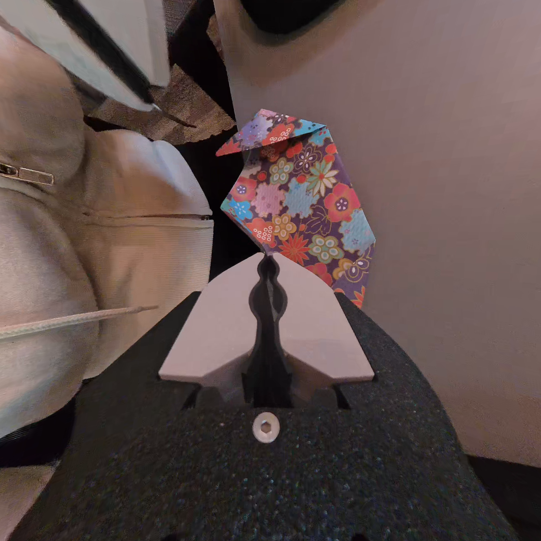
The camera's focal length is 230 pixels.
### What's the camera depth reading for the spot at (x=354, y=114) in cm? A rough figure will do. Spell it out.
Twelve centimetres.

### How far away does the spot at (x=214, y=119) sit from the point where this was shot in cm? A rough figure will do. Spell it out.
One hundred nine centimetres.

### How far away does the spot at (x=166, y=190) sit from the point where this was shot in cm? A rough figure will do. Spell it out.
Twenty-one centimetres.

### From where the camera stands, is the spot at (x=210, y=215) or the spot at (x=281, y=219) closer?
The spot at (x=281, y=219).

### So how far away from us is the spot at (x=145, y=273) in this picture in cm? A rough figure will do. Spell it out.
Twenty centimetres.

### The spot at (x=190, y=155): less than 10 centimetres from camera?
Nope.

